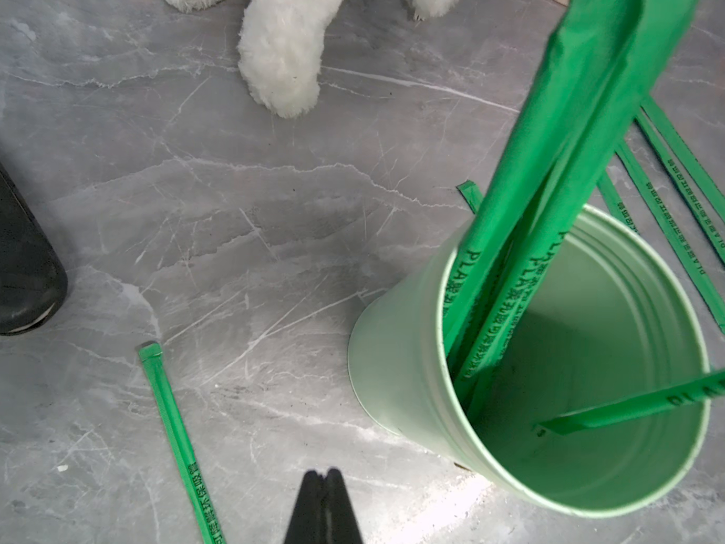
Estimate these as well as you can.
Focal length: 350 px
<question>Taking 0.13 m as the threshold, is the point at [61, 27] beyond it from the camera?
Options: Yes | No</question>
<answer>Yes</answer>
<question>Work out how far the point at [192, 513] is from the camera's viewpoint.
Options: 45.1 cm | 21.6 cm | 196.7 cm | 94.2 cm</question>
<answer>21.6 cm</answer>
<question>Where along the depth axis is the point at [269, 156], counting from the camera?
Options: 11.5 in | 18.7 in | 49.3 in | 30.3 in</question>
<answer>11.5 in</answer>
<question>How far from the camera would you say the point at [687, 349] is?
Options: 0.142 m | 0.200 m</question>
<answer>0.142 m</answer>
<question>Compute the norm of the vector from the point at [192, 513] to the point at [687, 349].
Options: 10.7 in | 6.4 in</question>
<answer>10.7 in</answer>
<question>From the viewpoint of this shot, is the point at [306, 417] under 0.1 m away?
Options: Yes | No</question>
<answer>No</answer>
